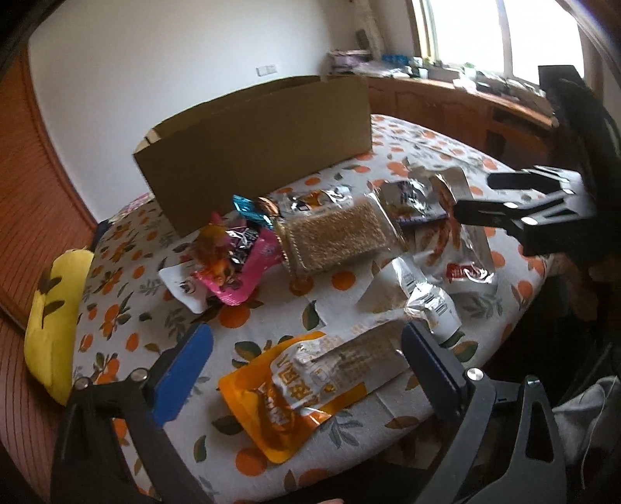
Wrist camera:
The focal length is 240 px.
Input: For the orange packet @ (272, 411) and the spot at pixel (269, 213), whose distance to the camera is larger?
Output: That's the spot at pixel (269, 213).
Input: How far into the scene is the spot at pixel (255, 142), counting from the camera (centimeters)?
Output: 24.7 cm from the camera.
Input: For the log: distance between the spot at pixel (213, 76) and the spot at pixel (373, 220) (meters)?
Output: Somewhere around 2.027 m.
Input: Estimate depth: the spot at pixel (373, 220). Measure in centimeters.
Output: 19.5 cm from the camera.
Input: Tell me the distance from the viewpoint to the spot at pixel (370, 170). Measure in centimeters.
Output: Roughly 30.8 cm.
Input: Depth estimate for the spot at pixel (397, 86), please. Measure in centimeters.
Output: Estimated at 127.6 cm.
